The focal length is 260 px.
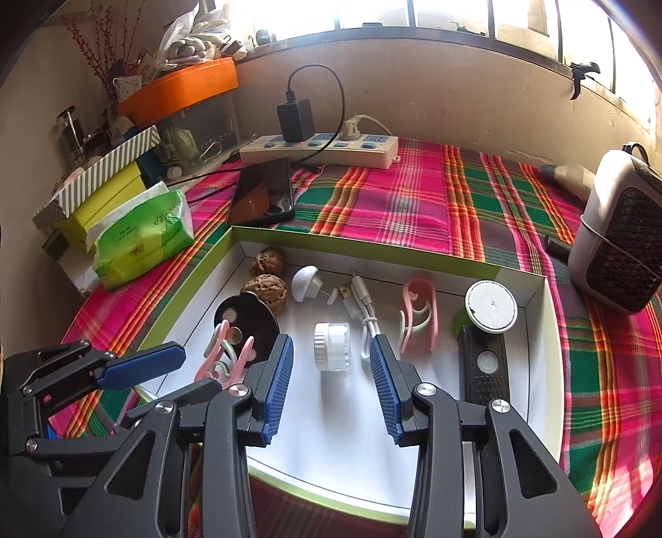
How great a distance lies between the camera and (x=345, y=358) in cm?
12.6

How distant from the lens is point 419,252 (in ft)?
0.492

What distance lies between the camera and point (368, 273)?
178 millimetres

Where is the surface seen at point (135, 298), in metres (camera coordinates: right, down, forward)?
(-0.201, 0.021, 0.206)

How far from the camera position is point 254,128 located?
486 mm

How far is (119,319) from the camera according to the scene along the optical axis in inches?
7.48

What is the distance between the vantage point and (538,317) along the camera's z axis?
12.2 cm

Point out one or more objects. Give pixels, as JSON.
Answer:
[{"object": "small clear jar", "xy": [333, 346]}, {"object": "white tray", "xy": [550, 331]}, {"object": "white cable", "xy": [364, 315]}]

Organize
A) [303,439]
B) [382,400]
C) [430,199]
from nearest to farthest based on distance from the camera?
[382,400] → [303,439] → [430,199]

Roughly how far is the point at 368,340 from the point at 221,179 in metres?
0.348

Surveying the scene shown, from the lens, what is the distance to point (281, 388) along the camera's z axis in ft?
0.294

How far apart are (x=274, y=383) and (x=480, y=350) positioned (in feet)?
0.339

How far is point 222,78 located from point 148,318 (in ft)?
1.480

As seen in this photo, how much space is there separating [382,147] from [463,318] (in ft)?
0.821

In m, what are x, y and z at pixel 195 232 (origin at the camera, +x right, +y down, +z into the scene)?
(-0.154, -0.052, 0.261)

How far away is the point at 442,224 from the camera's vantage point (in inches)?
8.55

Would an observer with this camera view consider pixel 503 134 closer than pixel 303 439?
No

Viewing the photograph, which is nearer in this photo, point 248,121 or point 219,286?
point 219,286
